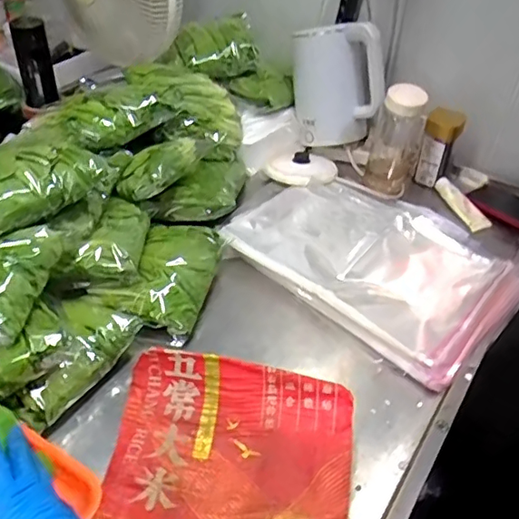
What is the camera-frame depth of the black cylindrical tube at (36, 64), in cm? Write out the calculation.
Edge pixels: (23, 15), (43, 106)
Physical size parallel to the image plane ~ 19.9 cm
Size in the image = sqrt((43 - 23)**2 + (106 - 15)**2) = 93 px
Focal length ~ 550 px
Depth = focal length * physical size / size in the image = 550 * 19.9 / 93 = 117.7 cm
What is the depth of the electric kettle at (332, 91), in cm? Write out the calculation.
Edge pixels: (338, 23), (338, 145)
Physical size parallel to the image plane ~ 26.5 cm
Size in the image = 145 - 23 = 122 px
Depth = focal length * physical size / size in the image = 550 * 26.5 / 122 = 119.5 cm
